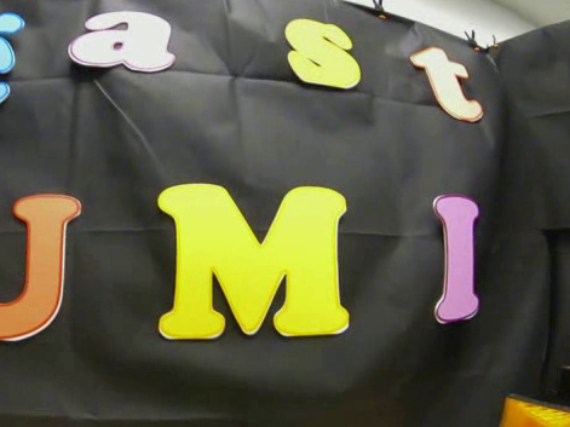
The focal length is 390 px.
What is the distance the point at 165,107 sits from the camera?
1.097 feet

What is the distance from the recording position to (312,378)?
30.2 cm

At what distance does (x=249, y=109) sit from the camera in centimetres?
36.2

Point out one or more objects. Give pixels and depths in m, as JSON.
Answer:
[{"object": "black cloth wall", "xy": [127, 370], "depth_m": 0.251}]

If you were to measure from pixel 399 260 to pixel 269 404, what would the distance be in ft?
0.62

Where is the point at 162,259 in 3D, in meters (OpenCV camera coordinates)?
(-0.095, 0.040, 0.288)

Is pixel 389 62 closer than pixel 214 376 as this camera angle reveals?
No

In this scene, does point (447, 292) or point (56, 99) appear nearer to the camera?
point (56, 99)

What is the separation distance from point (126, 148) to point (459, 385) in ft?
1.44

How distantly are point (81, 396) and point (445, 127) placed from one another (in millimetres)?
509

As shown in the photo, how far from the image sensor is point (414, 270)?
364 millimetres

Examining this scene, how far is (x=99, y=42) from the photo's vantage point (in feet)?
1.11

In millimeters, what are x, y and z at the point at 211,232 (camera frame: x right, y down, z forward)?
(-59, 17, 305)

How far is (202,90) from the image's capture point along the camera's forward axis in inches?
13.97

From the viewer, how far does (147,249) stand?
0.29 meters

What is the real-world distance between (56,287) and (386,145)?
1.162ft

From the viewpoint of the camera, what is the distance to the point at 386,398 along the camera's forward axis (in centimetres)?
32.8

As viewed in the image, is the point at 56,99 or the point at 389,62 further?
the point at 389,62
